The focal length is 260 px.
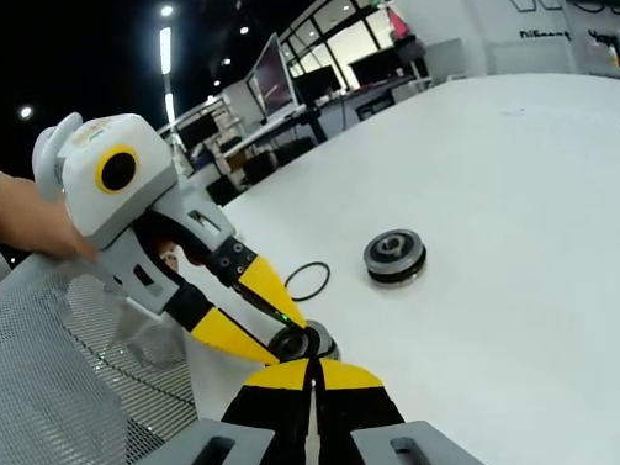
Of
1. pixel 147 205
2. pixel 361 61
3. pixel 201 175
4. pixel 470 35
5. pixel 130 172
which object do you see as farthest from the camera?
pixel 201 175

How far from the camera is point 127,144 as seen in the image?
4.34 inches

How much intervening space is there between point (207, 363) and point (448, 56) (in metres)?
2.563

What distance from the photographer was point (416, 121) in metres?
0.494

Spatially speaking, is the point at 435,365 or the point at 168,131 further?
the point at 168,131

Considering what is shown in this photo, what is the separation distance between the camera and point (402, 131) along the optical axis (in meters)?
0.467

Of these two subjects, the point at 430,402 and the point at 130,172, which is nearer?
the point at 430,402

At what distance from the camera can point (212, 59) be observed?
10.890 ft

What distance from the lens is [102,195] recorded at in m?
0.107

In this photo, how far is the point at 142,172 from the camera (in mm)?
126

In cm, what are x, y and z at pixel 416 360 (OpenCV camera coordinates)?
(5.4, 6.6, 11.5)

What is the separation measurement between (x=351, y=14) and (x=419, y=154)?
3.713m

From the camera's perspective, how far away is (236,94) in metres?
4.535

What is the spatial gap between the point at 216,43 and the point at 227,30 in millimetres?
316

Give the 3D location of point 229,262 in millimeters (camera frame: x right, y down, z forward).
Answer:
(-46, 17, 144)

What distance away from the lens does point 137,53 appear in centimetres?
204.8

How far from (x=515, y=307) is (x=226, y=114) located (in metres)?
5.148
